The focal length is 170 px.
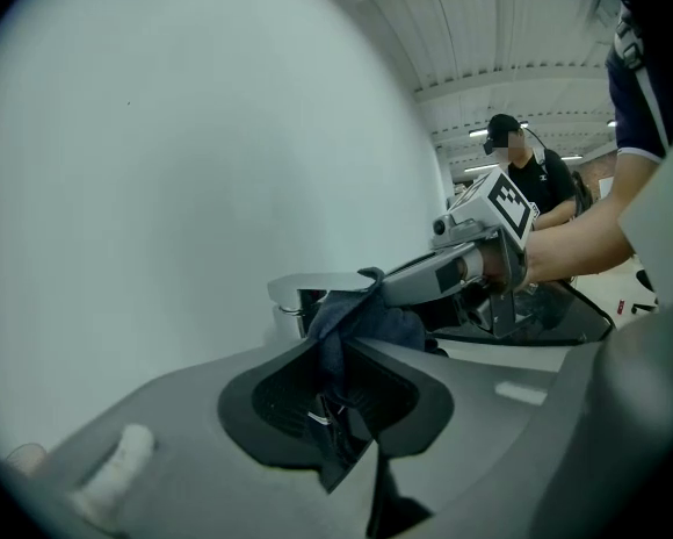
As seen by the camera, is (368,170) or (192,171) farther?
(368,170)

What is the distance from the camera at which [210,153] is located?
0.14m

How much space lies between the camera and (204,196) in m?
0.14

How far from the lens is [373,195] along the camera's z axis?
0.44 meters

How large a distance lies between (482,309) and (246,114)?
1.183 feet

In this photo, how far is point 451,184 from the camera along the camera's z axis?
339.4cm

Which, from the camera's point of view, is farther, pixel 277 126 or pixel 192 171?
pixel 277 126

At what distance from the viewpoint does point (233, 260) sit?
16.8 centimetres

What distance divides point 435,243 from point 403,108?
1471 millimetres

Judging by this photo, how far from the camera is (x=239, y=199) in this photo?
6.73 inches

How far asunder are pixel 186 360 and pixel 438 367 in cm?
19.8

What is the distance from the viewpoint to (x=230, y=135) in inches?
5.99

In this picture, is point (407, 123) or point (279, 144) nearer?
point (279, 144)

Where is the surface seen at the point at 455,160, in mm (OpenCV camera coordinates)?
(3455, -3028, 3949)

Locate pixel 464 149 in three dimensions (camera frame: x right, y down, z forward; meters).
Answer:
(3.422, -3.067, 3.422)

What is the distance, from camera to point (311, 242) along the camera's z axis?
26.3 centimetres

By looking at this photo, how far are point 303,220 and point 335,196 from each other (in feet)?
0.34
